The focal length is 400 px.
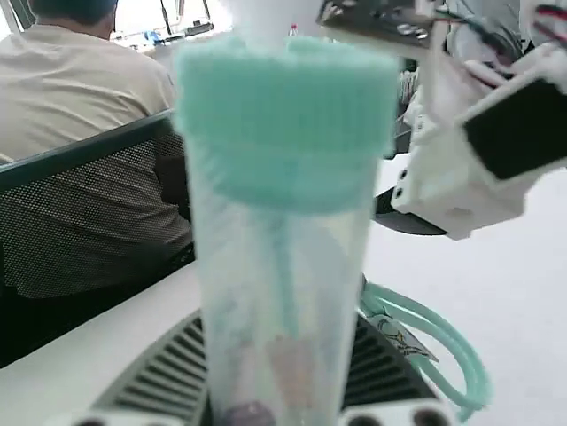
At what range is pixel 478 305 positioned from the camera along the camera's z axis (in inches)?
14.31

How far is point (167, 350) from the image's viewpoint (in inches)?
5.53

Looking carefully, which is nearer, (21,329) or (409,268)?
(409,268)

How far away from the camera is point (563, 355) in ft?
0.967

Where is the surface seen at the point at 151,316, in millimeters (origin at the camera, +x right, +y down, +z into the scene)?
(-174, 131, 522)

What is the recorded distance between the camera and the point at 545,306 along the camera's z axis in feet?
1.110

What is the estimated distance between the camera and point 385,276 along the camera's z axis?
17.37 inches

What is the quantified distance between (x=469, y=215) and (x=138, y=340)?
430 millimetres

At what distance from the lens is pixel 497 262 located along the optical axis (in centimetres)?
40.4

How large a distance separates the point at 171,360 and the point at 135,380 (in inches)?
0.51

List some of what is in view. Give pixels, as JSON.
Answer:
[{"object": "pouch", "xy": [400, 337]}]

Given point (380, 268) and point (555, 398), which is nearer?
point (555, 398)

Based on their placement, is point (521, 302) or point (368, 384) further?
point (521, 302)

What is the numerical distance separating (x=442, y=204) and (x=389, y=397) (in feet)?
0.286

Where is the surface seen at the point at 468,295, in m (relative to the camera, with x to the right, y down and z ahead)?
(0.172, 0.075, 0.378)

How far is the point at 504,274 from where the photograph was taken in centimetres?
38.6

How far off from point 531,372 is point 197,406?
0.898 feet

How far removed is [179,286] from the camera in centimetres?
56.4
